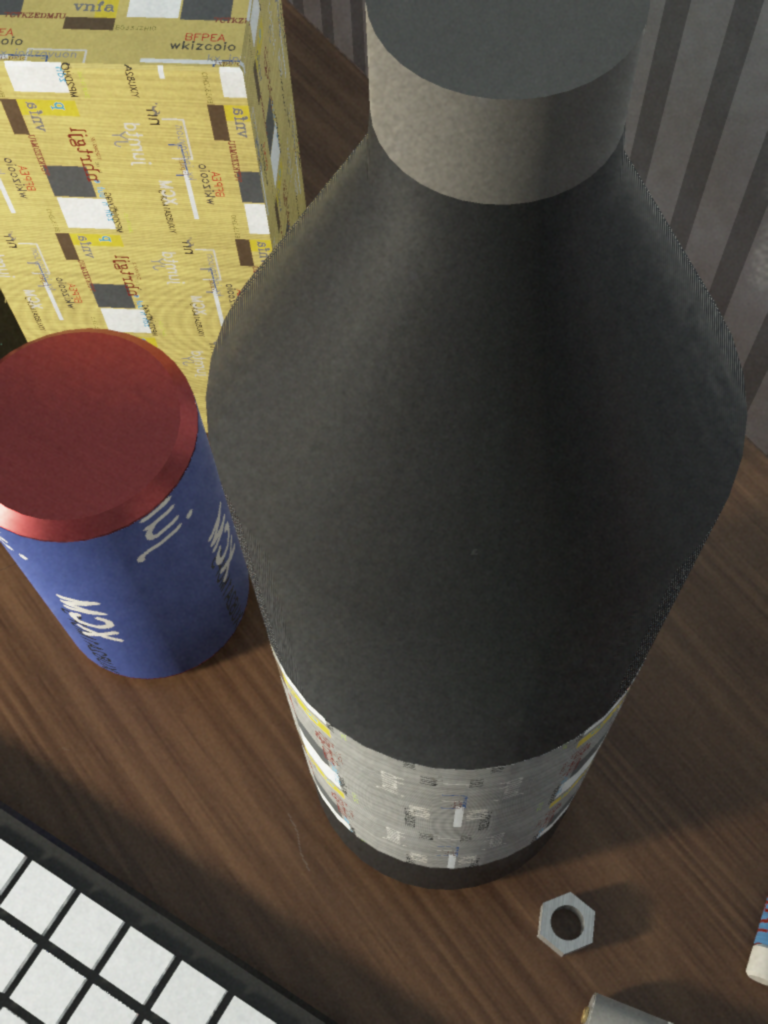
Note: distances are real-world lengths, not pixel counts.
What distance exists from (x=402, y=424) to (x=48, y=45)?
0.644ft

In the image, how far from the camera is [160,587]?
35.7 centimetres

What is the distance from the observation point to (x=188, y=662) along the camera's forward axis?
41.3cm

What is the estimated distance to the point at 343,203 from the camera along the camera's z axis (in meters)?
0.157

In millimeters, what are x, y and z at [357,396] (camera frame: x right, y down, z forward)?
(-4, -15, 163)

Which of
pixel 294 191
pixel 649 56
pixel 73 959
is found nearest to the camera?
pixel 73 959

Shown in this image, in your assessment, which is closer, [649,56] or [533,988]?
[533,988]

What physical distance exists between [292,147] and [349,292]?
0.841 feet

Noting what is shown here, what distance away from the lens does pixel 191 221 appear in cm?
35.2

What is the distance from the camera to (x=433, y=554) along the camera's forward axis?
172mm

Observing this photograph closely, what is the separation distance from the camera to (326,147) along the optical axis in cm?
52.5

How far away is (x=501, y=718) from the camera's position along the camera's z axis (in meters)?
0.219

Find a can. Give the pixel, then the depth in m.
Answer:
(117, 502), 0.316 m

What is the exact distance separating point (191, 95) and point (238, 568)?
159 mm

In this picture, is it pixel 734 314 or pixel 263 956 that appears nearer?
pixel 263 956

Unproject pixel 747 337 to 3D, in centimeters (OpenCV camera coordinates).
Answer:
(16.5, -7.9, 55.5)

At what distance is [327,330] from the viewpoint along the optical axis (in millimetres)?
163

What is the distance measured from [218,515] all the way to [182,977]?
13.8 centimetres
